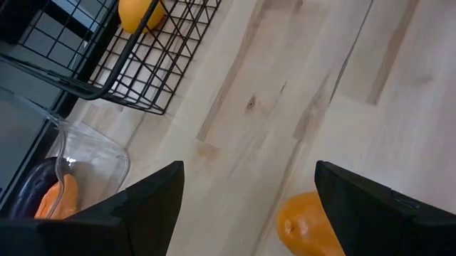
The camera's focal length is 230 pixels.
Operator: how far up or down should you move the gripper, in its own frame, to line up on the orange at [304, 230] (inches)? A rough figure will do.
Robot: It's 3 inches down.
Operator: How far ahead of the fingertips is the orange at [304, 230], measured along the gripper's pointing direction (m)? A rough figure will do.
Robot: Roughly 0.05 metres ahead of the tips.
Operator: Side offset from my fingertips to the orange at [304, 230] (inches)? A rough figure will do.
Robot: Best guess: 2 inches right.
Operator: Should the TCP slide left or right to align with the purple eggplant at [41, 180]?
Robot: Hmm, left.
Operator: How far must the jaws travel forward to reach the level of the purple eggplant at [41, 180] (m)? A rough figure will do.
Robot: It's 0.16 metres.
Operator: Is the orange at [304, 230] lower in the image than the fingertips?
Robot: Yes.
